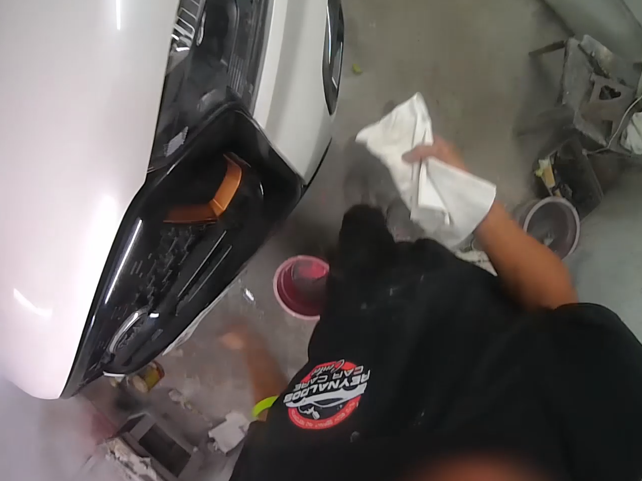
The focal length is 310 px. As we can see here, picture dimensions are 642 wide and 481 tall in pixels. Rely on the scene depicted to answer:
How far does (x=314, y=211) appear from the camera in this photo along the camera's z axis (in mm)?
1401

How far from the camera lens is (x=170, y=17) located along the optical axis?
0.233 m

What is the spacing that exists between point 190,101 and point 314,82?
0.867 ft

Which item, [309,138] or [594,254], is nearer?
[309,138]

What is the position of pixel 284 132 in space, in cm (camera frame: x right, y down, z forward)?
(-6.5, -18.6, 50.7)

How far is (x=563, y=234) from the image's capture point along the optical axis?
96.3 cm

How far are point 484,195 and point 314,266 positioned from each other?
106.8cm

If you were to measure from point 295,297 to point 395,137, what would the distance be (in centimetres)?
102.8

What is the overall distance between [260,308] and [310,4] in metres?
1.486

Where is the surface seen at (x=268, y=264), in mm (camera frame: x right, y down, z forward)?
(-268, 125, 1567)

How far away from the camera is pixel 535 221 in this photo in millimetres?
1027

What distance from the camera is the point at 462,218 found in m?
0.385

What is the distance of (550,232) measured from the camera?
100.5 centimetres

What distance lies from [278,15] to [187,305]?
65.7 centimetres

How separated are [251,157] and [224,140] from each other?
0.293ft

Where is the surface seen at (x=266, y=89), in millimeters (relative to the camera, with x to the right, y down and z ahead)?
(-83, -226, 419)

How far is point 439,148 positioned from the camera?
14.87 inches

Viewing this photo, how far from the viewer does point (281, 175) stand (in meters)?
0.564

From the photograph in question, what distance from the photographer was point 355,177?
1.275 metres

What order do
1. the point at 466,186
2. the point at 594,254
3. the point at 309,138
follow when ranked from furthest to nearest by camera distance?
the point at 594,254, the point at 309,138, the point at 466,186

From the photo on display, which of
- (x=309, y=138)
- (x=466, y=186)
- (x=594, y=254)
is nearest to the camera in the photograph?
(x=466, y=186)

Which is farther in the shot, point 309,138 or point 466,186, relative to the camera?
point 309,138
